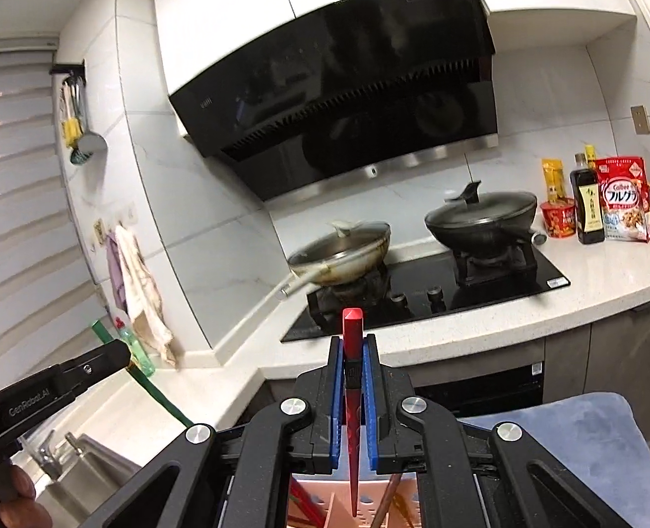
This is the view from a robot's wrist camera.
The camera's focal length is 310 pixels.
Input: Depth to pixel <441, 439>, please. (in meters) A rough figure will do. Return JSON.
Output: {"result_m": 0.06}
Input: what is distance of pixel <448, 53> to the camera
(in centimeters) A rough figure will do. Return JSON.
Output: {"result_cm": 58}
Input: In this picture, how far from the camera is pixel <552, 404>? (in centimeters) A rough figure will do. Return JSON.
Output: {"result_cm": 36}
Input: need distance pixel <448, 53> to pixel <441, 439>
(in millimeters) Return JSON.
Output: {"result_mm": 813}
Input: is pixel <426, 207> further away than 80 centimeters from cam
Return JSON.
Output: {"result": true}
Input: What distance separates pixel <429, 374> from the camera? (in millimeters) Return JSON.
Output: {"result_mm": 612}
